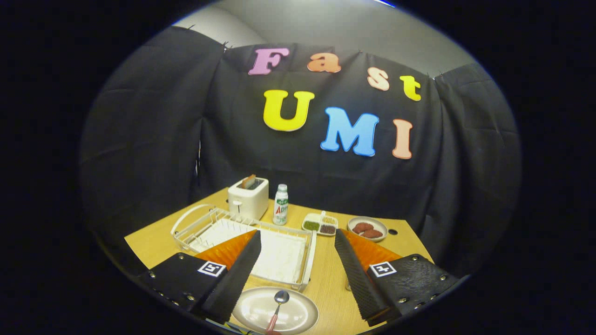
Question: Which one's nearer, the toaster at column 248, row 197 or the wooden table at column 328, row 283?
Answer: the wooden table

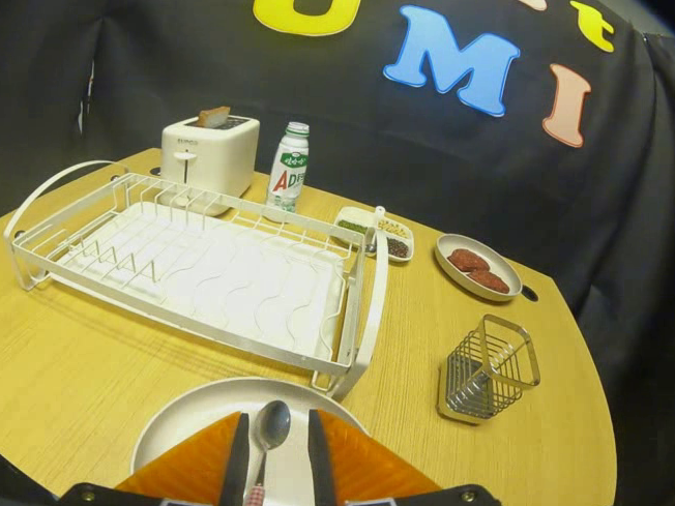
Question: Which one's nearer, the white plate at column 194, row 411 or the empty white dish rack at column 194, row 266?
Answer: the white plate

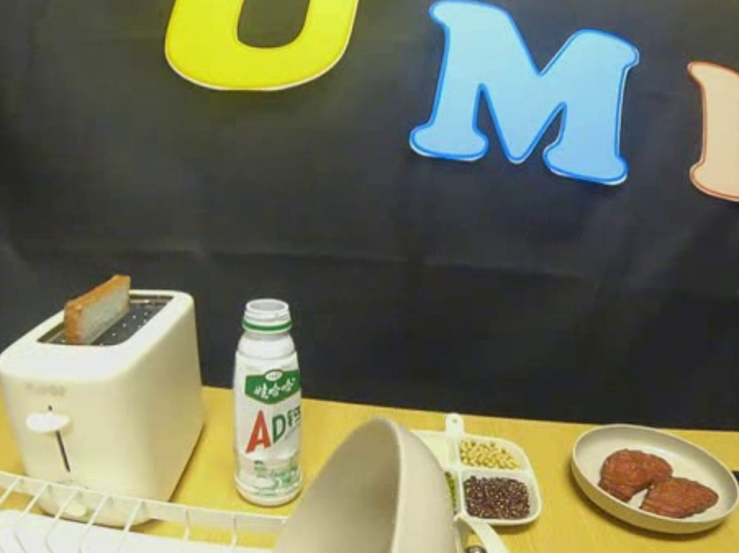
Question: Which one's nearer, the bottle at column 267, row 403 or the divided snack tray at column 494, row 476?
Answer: the bottle

